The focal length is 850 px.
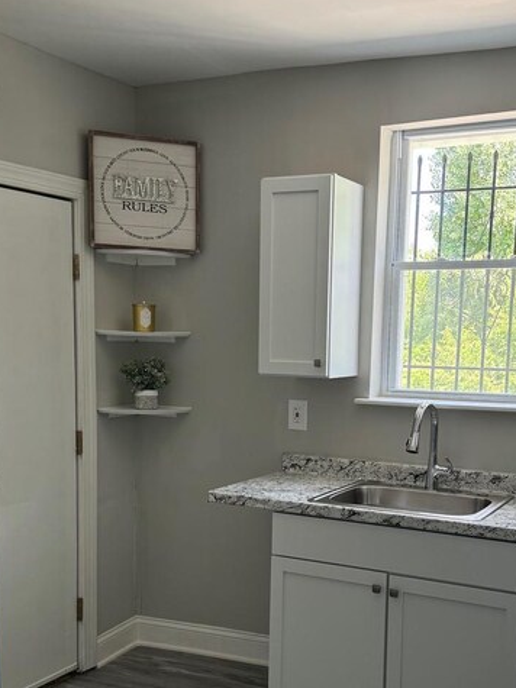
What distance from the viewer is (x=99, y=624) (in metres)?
3.74

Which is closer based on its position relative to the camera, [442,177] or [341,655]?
[341,655]

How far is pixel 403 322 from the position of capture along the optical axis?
3.53m

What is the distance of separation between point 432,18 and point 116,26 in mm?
1109

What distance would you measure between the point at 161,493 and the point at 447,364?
1.45 metres

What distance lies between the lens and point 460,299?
3410mm

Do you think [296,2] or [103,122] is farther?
[103,122]

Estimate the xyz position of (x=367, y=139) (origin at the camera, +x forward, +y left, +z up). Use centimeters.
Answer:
(350, -44, 81)

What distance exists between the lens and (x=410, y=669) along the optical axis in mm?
2753

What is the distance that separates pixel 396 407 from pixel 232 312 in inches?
33.6

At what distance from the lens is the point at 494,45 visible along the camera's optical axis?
3.24m

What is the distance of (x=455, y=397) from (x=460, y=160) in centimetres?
94

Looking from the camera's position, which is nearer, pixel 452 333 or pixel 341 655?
pixel 341 655

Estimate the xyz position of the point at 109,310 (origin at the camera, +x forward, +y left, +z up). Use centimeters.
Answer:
(381, 65, 14)

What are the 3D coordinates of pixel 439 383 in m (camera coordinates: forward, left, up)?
(3.44, -0.74, -0.16)

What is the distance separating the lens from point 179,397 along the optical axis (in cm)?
389

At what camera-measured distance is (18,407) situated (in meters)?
3.35

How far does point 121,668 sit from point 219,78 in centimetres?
260

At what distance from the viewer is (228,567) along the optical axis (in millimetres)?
3773

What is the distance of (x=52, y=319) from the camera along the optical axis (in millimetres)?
3507

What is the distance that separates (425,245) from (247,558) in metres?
1.55
